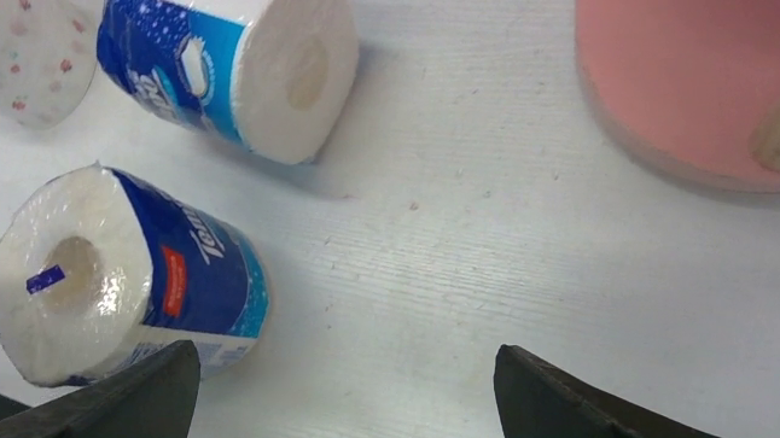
What's the distance between the gripper's fingertips and the pink-dotted roll?
About 14.5in from the pink-dotted roll.
